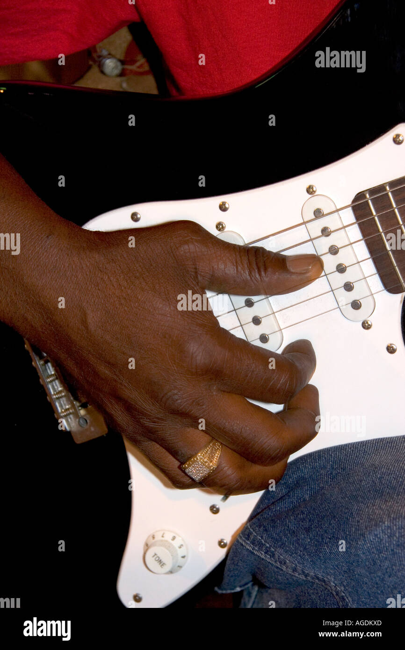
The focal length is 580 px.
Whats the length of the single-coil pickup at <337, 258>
~7.3cm
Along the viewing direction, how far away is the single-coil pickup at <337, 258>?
~31.8cm
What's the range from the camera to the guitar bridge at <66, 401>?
~36.4cm
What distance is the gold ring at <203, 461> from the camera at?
~30.7cm
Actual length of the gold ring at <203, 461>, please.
~2.5cm
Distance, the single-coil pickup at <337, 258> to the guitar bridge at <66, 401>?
~18.7cm
